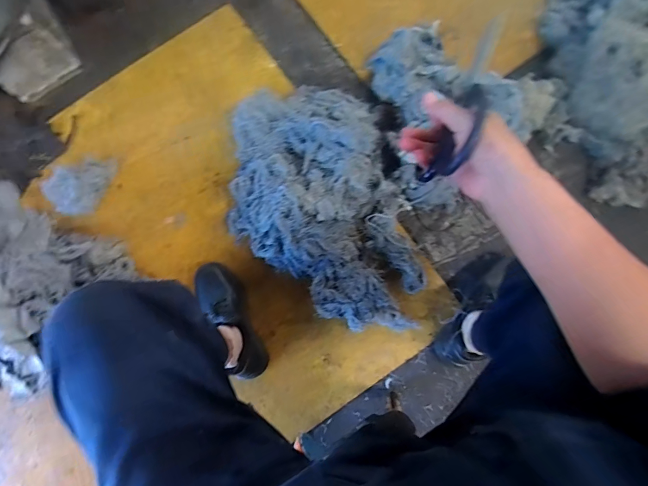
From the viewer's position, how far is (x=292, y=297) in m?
0.84

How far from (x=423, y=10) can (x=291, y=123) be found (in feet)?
1.61

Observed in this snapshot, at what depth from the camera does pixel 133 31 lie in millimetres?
1047

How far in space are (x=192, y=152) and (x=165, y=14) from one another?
438 millimetres

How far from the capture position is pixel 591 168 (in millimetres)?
827

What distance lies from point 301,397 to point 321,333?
0.14m

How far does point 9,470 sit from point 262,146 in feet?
2.96

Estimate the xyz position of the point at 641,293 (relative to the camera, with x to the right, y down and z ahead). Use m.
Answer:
(0.255, 0.041, 0.301)

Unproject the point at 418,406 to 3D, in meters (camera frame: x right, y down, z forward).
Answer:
(0.196, 0.342, 0.778)

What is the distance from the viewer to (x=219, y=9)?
1019 mm

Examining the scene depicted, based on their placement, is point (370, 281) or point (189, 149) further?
point (189, 149)

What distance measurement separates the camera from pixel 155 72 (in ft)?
3.17

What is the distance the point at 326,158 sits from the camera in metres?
0.82

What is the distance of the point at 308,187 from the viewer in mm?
800

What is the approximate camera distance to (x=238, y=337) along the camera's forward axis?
738 millimetres

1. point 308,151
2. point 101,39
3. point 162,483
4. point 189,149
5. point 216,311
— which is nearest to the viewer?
point 162,483

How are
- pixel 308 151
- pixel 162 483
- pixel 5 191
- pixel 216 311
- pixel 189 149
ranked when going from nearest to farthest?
pixel 162 483
pixel 5 191
pixel 216 311
pixel 308 151
pixel 189 149

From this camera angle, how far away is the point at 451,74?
840 mm

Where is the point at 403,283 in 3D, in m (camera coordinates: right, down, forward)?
(0.173, 0.089, 0.811)

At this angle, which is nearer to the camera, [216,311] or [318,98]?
[216,311]

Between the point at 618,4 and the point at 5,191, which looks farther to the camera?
the point at 618,4

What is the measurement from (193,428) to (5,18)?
982 millimetres

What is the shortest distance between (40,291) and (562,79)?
1204mm
